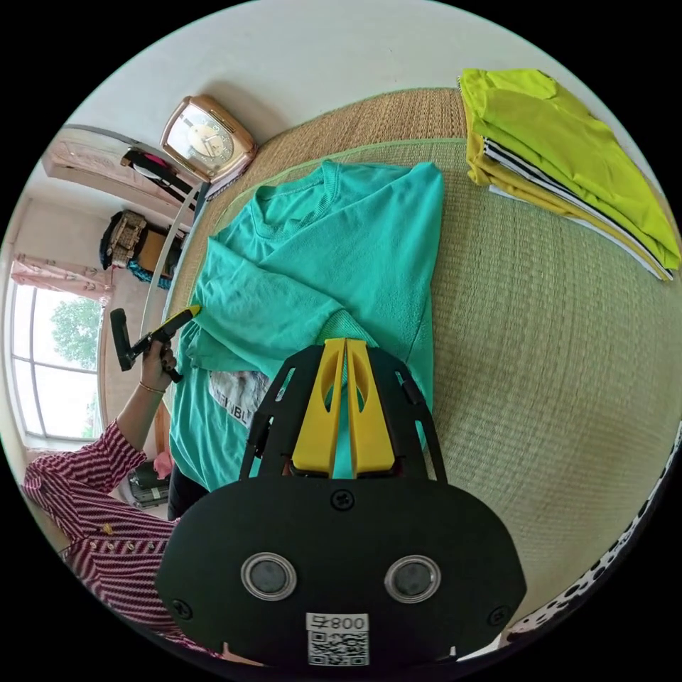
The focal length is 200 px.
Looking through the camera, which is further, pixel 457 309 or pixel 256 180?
pixel 256 180

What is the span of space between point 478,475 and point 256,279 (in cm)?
36.4

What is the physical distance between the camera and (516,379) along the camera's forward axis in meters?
0.131

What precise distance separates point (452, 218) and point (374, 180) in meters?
0.113

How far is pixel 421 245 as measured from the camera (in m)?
0.166

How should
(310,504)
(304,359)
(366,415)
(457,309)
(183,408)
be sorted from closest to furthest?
1. (310,504)
2. (366,415)
3. (304,359)
4. (457,309)
5. (183,408)

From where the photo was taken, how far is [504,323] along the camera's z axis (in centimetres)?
14.1

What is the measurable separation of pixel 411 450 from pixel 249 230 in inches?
17.48

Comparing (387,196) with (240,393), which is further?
(240,393)

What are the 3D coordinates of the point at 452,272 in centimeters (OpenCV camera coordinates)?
(10.5, -7.0, 16.8)

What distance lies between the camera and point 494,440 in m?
0.133

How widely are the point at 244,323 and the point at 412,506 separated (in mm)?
315

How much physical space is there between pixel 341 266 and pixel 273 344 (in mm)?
131

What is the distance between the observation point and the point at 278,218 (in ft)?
0.981

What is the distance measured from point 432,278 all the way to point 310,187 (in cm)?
26.4

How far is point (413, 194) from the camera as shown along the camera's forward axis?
0.169 meters

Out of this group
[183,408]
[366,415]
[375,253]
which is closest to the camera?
[366,415]

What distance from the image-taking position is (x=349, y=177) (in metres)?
0.210

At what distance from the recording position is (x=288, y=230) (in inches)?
10.66

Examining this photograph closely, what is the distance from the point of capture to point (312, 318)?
0.718 ft

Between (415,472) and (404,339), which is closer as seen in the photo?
(415,472)

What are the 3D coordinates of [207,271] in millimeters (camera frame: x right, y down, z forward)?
(-324, -176, 394)

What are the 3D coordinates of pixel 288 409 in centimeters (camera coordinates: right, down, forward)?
(-2.2, 2.6, 7.5)
